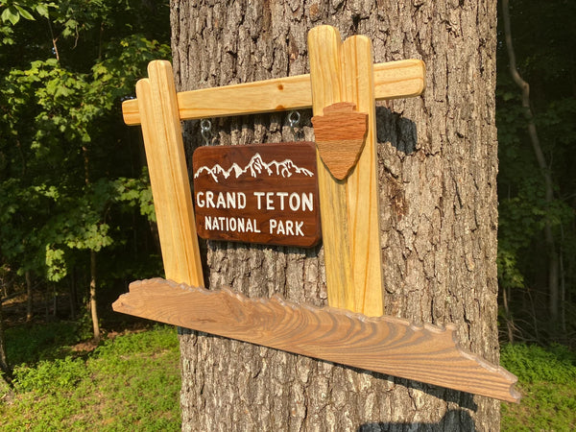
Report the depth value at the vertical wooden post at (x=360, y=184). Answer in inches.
22.5 in
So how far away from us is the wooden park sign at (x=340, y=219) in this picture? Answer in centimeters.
58.5 cm
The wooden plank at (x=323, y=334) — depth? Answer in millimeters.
605 mm
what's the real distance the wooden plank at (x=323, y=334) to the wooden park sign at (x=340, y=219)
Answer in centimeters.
11.5 cm
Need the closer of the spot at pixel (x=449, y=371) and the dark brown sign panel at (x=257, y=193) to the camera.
the spot at pixel (x=449, y=371)
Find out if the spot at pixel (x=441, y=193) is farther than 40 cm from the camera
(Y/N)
Y
